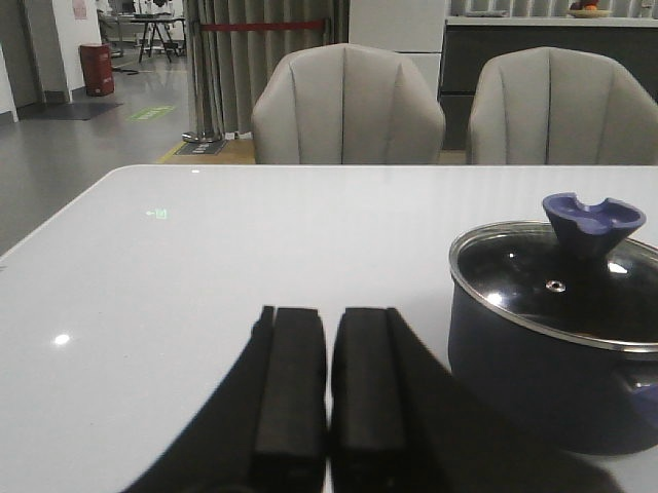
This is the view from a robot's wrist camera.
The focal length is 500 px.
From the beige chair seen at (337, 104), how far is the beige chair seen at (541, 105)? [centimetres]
51.9 cm.
